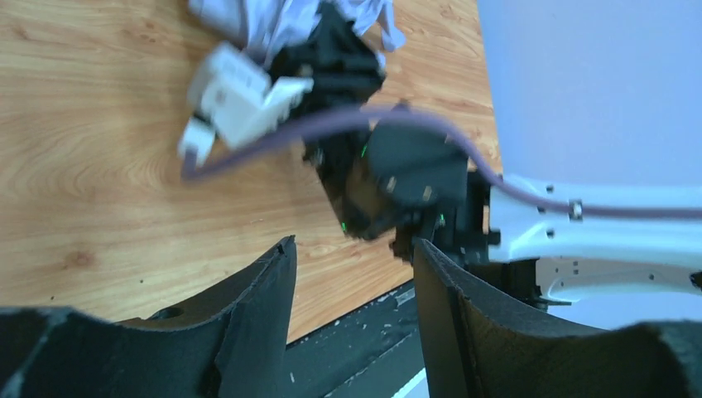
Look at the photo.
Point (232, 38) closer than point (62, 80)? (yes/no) no
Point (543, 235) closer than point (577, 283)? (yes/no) yes
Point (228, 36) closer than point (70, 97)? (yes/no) no
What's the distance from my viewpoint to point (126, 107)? approx. 25.1 centimetres
